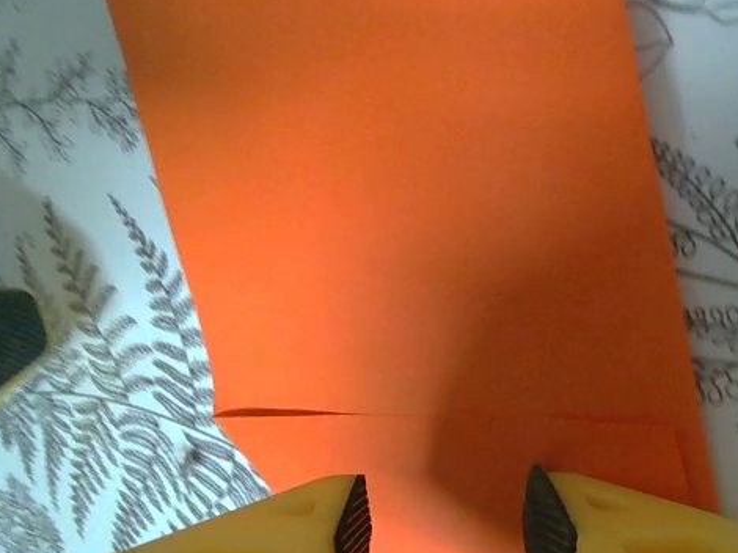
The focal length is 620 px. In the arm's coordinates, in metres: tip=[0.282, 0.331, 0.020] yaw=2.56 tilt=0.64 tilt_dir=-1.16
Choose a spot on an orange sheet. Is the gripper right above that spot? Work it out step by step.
Orange sheet: pixel (387, 90)
Spot straight below the gripper: (475, 482)
Offset right in the image ≈ -0.014 m
Offset up in the image ≈ 0.063 m
Image right, in the arm's axes = (cos(yaw), sin(yaw)) = (cos(2.56), sin(2.56)) = (-0.836, 0.549)
Image up, in the arm's axes = (-sin(yaw), cos(yaw)) = (-0.549, -0.836)
Move = offset right · image right + offset up · image up = -0.014 · (-0.836, 0.549) + 0.063 · (-0.549, -0.836) = (-0.023, -0.060) m
Goal = tip + move = (0.282, 0.331) + (-0.023, -0.060) = (0.259, 0.271) m
Distance to move = √((-0.023)² + (-0.060)²) = 0.064 m
Lined up (within 0.02 m)? 0.064 ≥ 0.02, so no
